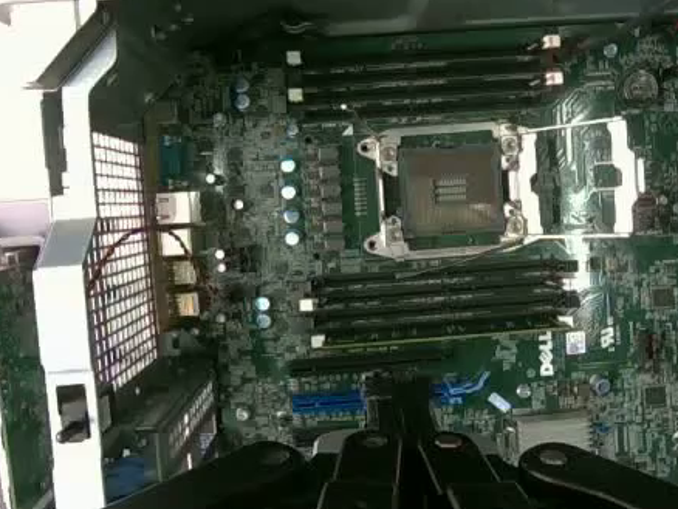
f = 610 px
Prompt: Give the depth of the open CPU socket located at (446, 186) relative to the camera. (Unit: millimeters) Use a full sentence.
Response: The distance from the camera to the open CPU socket located at (446, 186) is 347 millimeters.

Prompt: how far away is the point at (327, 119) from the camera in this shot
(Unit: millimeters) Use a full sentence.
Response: The depth of the point at (327, 119) is 346 millimeters.

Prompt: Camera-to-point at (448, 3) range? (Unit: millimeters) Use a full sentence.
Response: The point at (448, 3) has a depth from the camera of 302 millimeters.

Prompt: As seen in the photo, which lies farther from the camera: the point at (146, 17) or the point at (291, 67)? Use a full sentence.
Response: Ranking the point at (146, 17) and the point at (291, 67) by depth, the farther comes out as the point at (291, 67).

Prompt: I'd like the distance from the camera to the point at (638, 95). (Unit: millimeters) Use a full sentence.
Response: Looking through the camera, the point at (638, 95) is about 339 millimeters away.

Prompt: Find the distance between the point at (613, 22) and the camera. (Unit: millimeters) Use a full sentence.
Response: From the lens, the point at (613, 22) is about 337 millimeters away.

